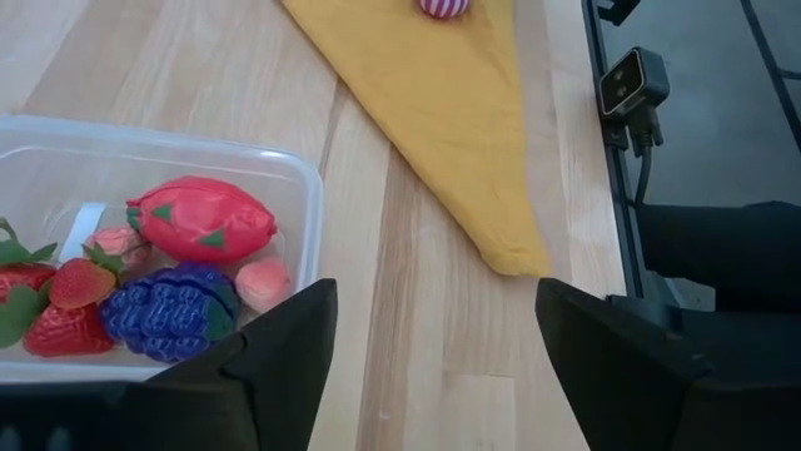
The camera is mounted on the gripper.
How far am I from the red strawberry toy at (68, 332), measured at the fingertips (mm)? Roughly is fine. 185 mm
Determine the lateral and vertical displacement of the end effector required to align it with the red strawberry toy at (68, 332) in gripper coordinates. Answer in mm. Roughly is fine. left by 166 mm and down by 54 mm
